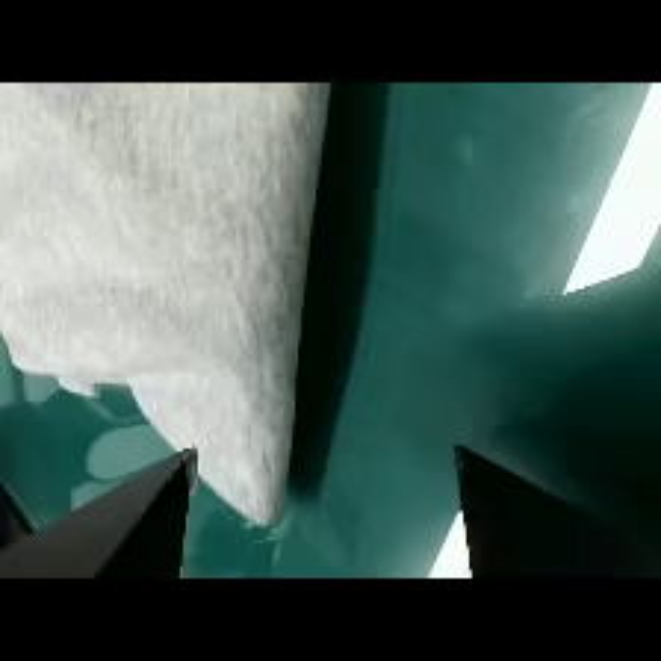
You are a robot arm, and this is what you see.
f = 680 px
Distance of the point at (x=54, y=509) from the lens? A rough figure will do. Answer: 422 mm.
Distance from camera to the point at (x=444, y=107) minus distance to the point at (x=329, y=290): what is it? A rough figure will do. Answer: -41 mm.
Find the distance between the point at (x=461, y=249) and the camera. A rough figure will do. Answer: 149 mm.
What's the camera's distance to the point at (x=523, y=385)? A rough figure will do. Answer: 149 mm.
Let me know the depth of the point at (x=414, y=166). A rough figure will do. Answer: 151 mm.
